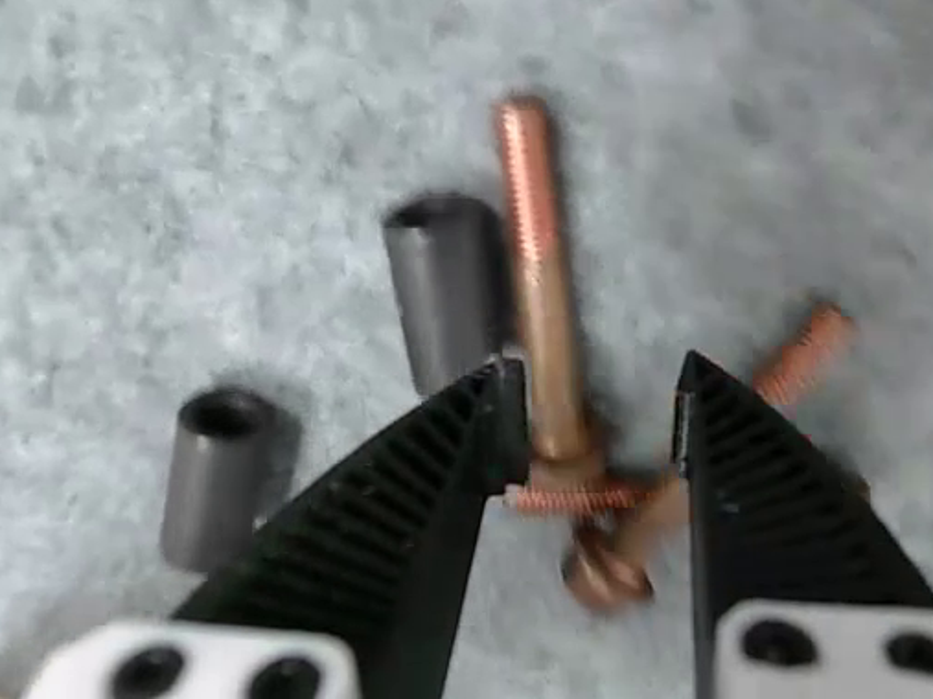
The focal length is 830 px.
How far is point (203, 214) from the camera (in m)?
0.147
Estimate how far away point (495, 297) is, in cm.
15.9
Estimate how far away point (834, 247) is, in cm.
15.6
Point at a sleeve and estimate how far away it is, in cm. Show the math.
Position in the image: (444, 289)
Edge pixels: (397, 301), (507, 278)
Span in the image = sqrt((507 - 397)^2 + (301 - 278)^2) = 112 px
Actual span ≈ 2.1 cm
Depth = focal length * actual span / span in the image = 830 * 2.1 / 112 = 15.6 cm
